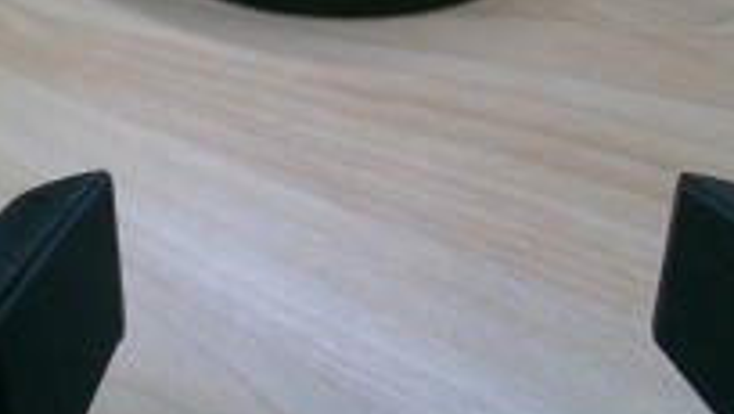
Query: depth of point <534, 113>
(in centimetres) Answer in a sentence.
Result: Along the camera's viewing axis, point <534, 113> is 18.7 centimeters out.
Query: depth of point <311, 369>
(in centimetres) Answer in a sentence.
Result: Along the camera's viewing axis, point <311, 369> is 14.2 centimeters out.
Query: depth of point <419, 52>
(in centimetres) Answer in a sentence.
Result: Along the camera's viewing axis, point <419, 52> is 19.7 centimeters out.
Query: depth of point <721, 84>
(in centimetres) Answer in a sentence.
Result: Along the camera's viewing axis, point <721, 84> is 19.7 centimeters out.
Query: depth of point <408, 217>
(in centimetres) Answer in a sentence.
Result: Along the camera's viewing axis, point <408, 217> is 16.5 centimeters out.
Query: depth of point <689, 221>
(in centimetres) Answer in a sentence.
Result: Along the camera's viewing axis, point <689, 221> is 9.5 centimeters out.
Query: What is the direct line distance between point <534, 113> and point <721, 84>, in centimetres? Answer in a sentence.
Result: Measured point to point, point <534, 113> and point <721, 84> are 5.0 centimeters apart.
